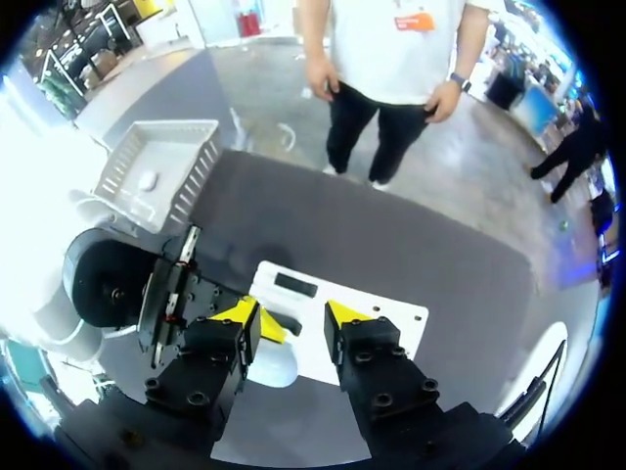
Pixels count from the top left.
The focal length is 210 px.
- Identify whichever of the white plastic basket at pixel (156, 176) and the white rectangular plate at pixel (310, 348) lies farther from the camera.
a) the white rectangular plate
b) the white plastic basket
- b) the white plastic basket
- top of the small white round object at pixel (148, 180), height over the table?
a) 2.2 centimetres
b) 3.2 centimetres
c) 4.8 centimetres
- a) 2.2 centimetres
